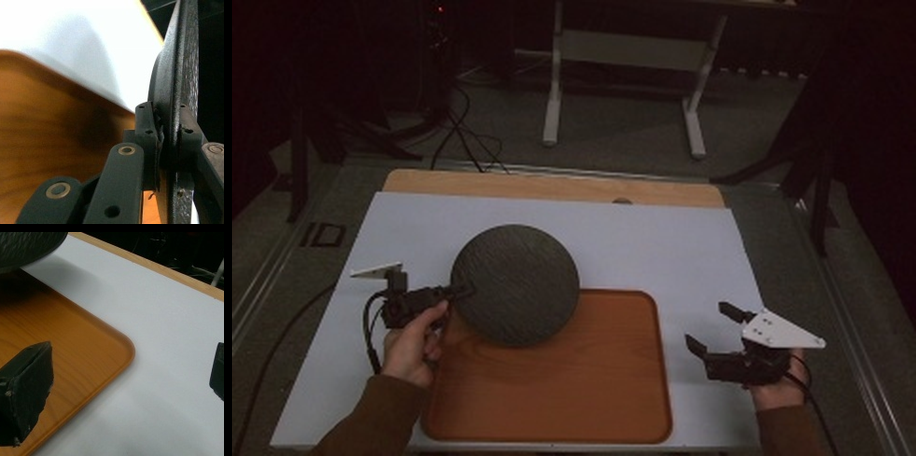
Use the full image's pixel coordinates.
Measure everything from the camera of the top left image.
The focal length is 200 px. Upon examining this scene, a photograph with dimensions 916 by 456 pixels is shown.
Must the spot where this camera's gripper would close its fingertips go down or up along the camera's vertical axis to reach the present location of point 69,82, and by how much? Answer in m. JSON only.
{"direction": "up", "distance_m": 0.030}

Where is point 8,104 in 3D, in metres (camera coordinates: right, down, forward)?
(-0.061, -0.004, 0.129)

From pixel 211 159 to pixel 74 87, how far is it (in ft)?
0.437

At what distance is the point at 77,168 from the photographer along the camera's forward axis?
172 millimetres

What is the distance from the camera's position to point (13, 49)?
145mm

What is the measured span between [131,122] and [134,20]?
21.0cm

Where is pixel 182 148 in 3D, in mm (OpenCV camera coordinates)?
(28, 15, 77)

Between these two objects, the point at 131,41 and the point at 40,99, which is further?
the point at 131,41

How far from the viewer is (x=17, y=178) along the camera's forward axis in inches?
4.99

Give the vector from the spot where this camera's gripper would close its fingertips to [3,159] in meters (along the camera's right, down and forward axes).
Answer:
(-0.086, 0.020, 0.012)

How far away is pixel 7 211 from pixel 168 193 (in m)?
0.091

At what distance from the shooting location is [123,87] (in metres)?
0.287

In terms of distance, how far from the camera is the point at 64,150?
163 millimetres

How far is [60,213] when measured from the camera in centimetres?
5.2

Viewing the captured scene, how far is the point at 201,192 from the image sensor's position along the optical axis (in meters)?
0.071

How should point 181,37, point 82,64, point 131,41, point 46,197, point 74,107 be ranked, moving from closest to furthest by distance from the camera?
point 46,197 < point 181,37 < point 74,107 < point 82,64 < point 131,41

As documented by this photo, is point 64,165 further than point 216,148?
Yes

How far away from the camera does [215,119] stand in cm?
129.8

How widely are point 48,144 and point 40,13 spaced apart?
10.5cm

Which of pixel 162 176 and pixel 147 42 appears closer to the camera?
pixel 162 176

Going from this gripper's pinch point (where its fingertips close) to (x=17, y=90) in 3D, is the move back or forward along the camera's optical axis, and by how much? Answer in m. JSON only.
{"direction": "forward", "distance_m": 0.026}

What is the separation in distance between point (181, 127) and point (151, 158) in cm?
1.8

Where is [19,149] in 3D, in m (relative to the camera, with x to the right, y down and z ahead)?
(-0.055, 0.023, 0.131)

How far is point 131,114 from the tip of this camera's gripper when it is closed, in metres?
0.156

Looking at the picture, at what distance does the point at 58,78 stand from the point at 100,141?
0.255 ft

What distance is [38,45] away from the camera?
6.48 inches

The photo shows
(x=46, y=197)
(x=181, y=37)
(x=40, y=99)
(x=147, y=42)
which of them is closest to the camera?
(x=46, y=197)
